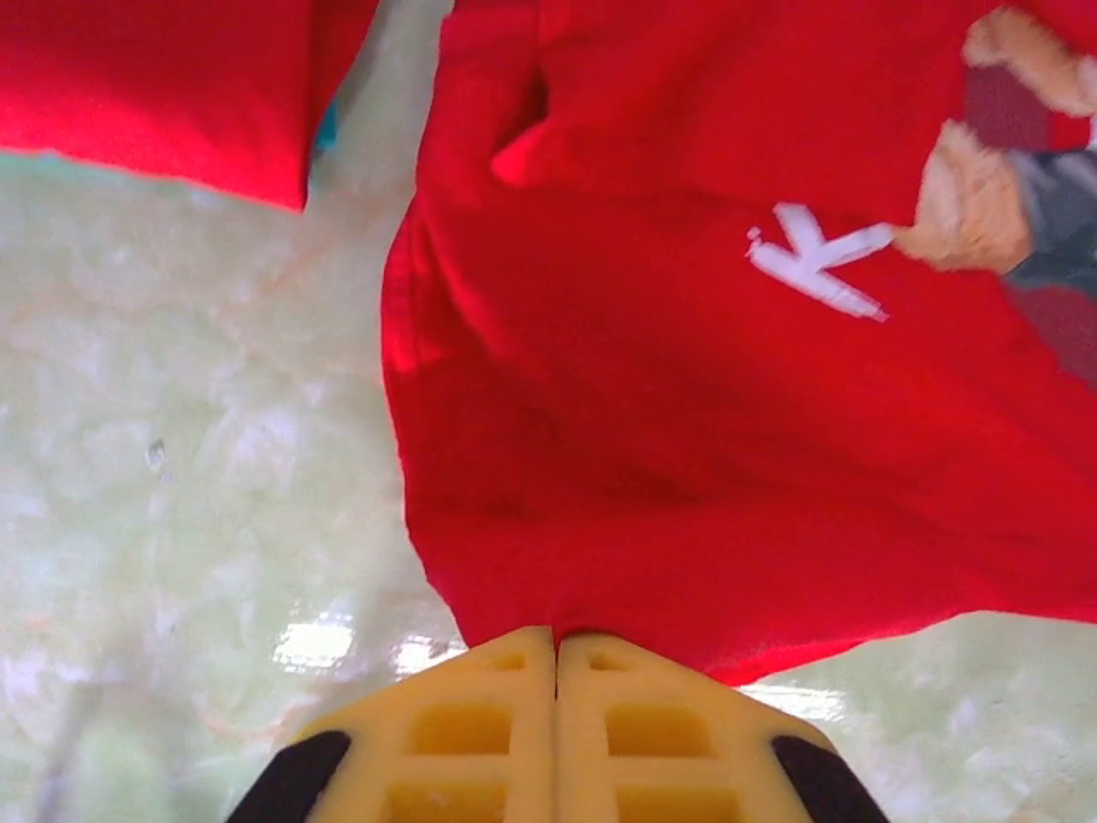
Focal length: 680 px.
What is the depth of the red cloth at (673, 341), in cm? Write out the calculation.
Physical size ≈ 26.7 cm
Endpoints: (384, 341), (1039, 341)
Size in pixels = 1039 - 384 = 655 px
Distance from the camera = focal length * physical size / size in pixels = 680 * 26.7 / 655 = 27.7 cm
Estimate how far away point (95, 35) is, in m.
0.187
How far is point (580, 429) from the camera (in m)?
0.255
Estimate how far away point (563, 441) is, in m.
0.255
